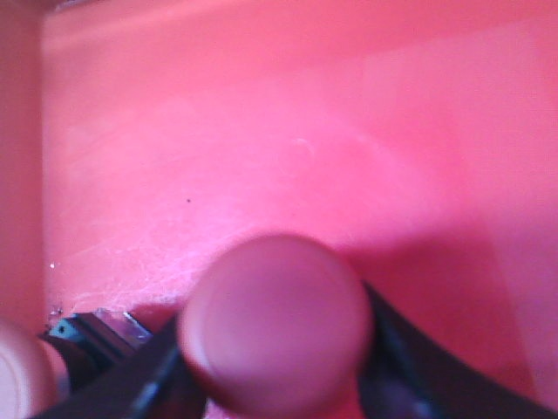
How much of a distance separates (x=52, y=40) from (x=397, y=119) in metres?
0.174

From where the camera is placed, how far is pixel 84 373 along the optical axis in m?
0.119

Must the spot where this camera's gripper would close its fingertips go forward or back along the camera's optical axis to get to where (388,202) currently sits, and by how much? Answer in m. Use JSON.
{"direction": "forward", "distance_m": 0.051}

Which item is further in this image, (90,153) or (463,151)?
(90,153)

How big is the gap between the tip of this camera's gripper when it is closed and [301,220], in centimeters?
6.0

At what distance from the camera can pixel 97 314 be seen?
174 millimetres

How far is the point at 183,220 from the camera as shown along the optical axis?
180 mm

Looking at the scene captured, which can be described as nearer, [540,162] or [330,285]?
[330,285]

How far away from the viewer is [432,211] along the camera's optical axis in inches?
6.46

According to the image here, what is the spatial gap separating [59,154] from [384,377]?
18.0 cm

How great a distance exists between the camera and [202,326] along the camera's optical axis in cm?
8.3

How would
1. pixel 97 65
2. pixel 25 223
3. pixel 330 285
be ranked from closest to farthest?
pixel 330 285 < pixel 25 223 < pixel 97 65

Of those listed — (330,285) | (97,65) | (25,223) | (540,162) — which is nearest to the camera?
(330,285)

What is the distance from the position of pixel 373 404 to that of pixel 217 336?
0.033m

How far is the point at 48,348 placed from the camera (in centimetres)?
10.7

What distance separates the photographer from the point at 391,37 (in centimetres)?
18.5

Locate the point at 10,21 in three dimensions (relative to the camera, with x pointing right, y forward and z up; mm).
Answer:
(-134, 211, 88)

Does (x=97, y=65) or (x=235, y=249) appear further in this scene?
(x=97, y=65)

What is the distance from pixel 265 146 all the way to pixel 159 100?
5.6cm

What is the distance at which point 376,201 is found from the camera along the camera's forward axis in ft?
0.554

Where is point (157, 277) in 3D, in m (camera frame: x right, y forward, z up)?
(-0.051, 0.176, -0.032)

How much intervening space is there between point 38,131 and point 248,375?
0.582ft

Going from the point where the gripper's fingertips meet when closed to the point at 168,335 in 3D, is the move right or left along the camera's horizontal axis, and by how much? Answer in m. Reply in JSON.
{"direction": "left", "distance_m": 0.024}

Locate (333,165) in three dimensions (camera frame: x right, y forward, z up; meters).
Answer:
(0.021, 0.175, 0.014)

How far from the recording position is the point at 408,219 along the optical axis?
0.165m

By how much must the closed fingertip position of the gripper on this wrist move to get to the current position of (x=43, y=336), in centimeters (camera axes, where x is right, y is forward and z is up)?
(-6.8, 0.4, -0.6)

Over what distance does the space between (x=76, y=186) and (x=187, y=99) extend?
2.50 inches
